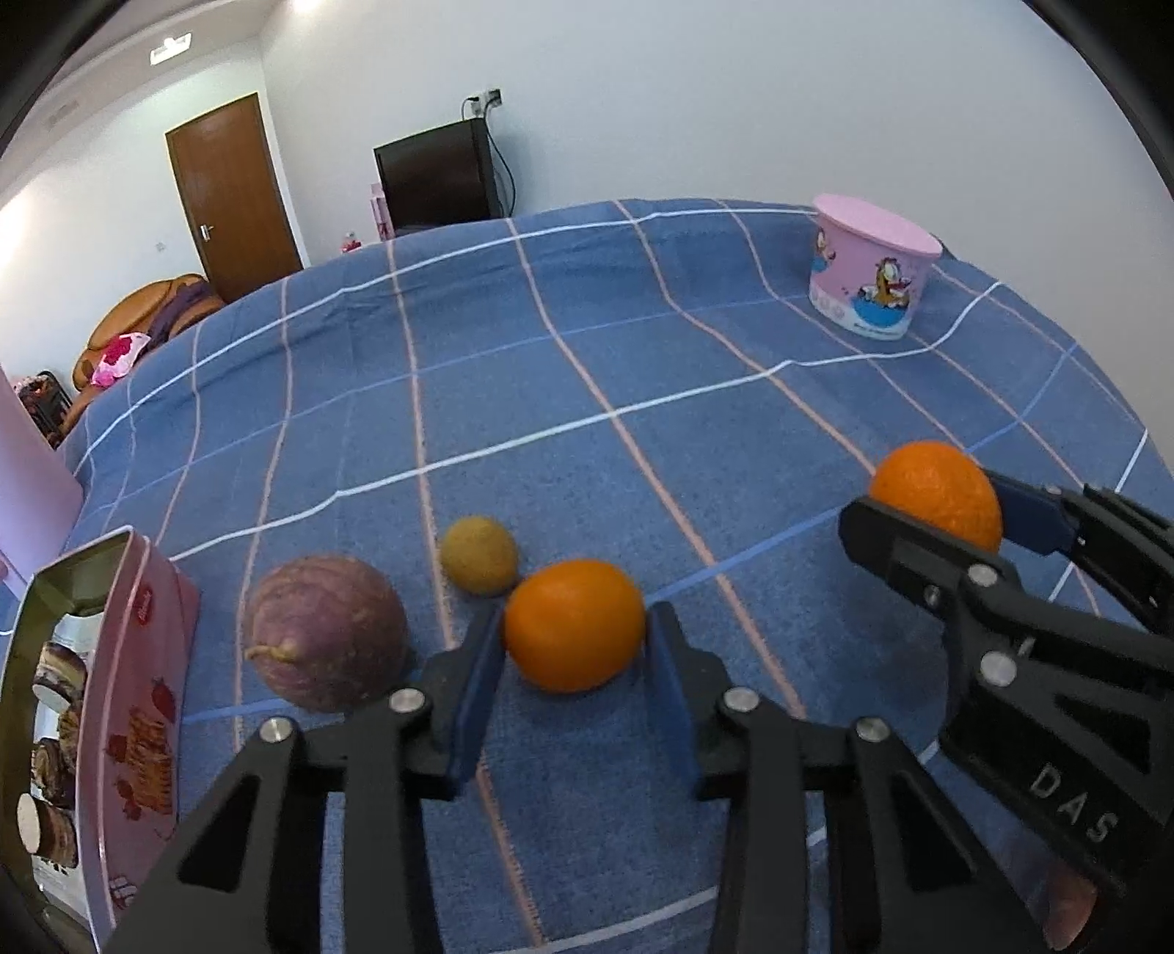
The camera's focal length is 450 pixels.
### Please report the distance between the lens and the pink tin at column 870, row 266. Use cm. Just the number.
21.5

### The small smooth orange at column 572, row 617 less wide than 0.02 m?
no

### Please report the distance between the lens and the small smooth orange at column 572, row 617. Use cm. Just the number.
10.5

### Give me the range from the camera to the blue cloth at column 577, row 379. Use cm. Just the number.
22.5

